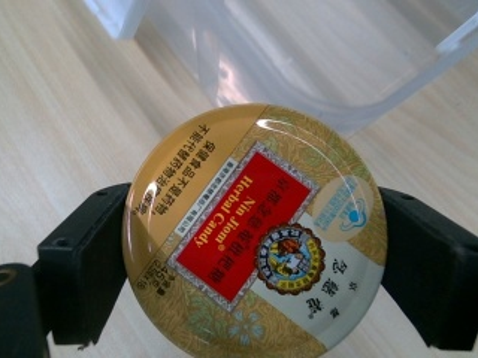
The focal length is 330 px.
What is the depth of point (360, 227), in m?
0.073
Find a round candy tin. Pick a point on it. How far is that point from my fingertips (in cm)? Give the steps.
Where the fingertips would meet: pixel (241, 197), depth ≈ 11.2 cm
Round candy tin: pixel (254, 220), depth ≈ 7.4 cm
Forward = object depth − fingertip depth = 7.4 − 11.2 = -3.8 cm
Right of the fingertips ≈ 0.0 cm
Down from the fingertips ≈ 0.3 cm
Straight-line distance = √(forward² + right² + down²) = √((-3.8)² + 0.0² + 0.3²) = 3.8 cm
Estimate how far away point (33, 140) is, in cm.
22.9
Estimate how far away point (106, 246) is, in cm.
7.3
